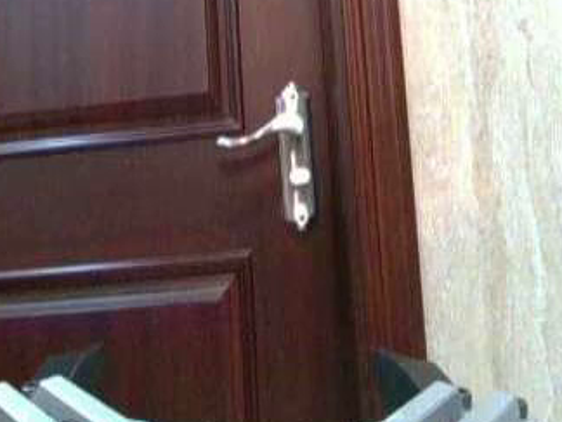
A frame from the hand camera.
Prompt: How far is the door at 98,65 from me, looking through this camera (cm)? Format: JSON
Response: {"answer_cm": 78.0}

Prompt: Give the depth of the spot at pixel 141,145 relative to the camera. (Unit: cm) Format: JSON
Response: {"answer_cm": 77.5}

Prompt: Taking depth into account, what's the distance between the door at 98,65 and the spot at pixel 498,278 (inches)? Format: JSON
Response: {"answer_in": 22.1}

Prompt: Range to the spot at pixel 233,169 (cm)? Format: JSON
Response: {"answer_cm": 78.0}

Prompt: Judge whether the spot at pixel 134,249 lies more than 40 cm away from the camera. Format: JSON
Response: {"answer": true}

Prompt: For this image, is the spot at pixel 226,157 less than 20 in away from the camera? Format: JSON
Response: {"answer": false}

